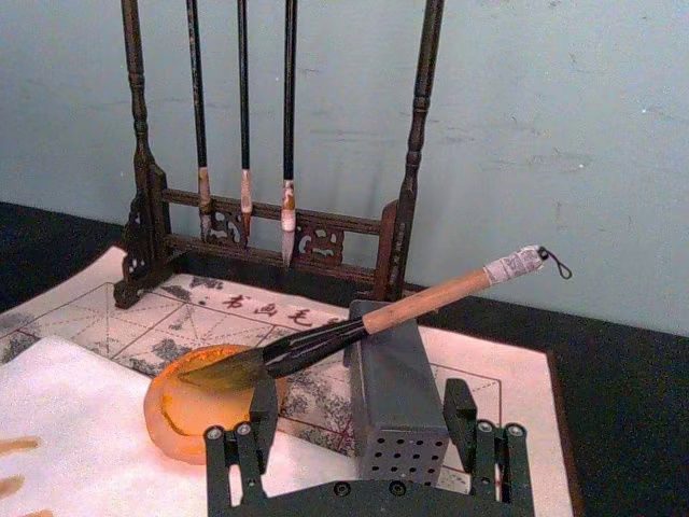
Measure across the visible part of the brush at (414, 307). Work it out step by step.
Real size ≈ 23.0 cm
Endpoints: (202, 386), (544, 260)
Size in pixels = √((544 − 202)² + (386 − 260)²) = 364 px
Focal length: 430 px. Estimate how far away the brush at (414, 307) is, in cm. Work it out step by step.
Distance from the camera = focal length × real size ÷ size in pixels = 430 × 23.0 ÷ 364 = 27.2 cm
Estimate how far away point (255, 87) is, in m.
0.472
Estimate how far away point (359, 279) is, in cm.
38.2
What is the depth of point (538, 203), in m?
0.423
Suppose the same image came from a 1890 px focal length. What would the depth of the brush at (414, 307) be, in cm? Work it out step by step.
Distance from the camera = focal length × real size ÷ size in pixels = 1890 × 23.0 ÷ 364 = 119.4 cm
